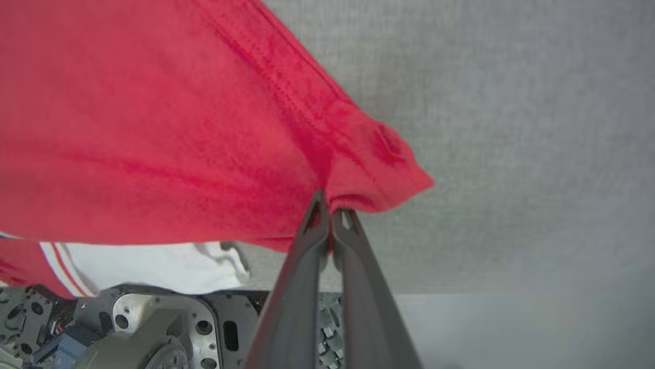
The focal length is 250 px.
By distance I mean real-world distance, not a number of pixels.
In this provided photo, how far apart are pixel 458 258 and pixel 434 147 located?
0.070 metres

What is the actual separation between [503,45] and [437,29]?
3.5 centimetres

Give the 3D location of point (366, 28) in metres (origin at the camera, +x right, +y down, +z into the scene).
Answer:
(0.019, -0.074, 0.120)

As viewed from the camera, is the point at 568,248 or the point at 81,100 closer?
the point at 81,100

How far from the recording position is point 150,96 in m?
0.124

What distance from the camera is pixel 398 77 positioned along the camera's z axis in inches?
4.89

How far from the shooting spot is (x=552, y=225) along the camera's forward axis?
0.470ft

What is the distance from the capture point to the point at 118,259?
0.154 meters

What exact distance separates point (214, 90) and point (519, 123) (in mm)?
159

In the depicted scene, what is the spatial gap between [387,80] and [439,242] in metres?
0.097

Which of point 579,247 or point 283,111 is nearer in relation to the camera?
point 283,111

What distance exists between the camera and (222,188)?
0.425 ft

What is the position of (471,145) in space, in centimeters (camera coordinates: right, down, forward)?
(7.8, -1.9, 13.3)

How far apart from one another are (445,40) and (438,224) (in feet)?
0.319

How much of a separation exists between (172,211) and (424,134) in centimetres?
13.8

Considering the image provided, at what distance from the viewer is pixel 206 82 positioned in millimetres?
122

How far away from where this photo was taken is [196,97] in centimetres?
12.5

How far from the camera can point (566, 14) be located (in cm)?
11.9

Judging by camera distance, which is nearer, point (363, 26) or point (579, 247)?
point (363, 26)

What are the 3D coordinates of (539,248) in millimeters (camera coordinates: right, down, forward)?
(128, 40, 146)

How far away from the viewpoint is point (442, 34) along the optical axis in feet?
0.393
